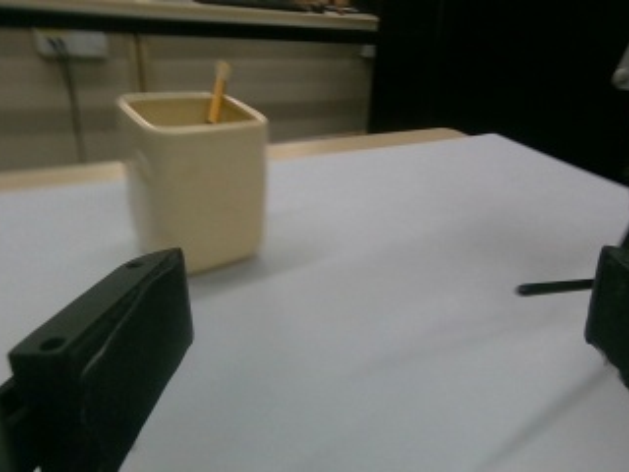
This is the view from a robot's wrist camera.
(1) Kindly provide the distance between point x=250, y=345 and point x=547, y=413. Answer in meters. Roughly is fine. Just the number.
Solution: 0.18
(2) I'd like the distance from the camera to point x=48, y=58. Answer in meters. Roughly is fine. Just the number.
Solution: 1.24
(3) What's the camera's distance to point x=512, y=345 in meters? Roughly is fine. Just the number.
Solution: 0.28
